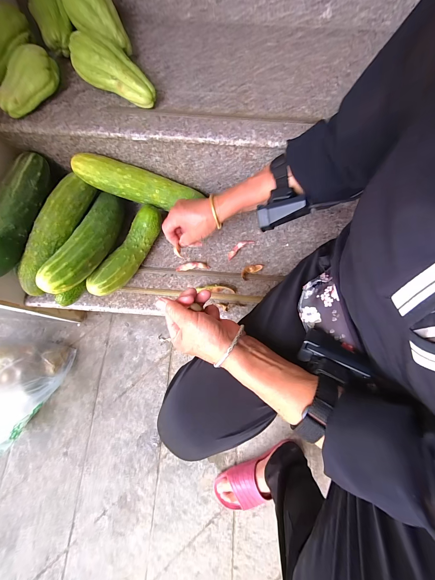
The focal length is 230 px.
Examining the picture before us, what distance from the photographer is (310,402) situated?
236mm

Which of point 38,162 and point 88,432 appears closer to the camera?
point 38,162

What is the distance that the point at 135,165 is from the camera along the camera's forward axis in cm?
45.8

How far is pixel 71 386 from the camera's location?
659mm

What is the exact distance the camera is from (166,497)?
59.8 cm

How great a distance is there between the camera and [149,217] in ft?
1.505

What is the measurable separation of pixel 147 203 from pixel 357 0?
0.511m

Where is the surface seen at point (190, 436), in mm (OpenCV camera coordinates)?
(-33, 179, 286)

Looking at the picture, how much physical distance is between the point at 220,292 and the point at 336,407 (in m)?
0.306

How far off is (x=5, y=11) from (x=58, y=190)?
255 millimetres

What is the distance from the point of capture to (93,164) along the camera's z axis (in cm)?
41.2

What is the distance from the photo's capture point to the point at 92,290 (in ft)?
1.412

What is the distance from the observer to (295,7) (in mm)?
421

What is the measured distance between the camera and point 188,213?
387mm

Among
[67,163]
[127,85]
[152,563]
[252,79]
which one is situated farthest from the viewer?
[152,563]

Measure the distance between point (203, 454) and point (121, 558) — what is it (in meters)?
0.544

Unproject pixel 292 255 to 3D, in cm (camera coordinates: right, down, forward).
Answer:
(16.6, -7.6, 51.6)

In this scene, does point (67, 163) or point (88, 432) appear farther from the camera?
point (88, 432)

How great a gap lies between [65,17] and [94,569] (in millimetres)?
1134

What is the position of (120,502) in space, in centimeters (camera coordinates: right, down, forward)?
(-24.5, 53.6, 59.0)

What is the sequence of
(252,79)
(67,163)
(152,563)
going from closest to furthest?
(252,79)
(67,163)
(152,563)

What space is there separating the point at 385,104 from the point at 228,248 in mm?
349

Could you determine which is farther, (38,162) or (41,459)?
(41,459)
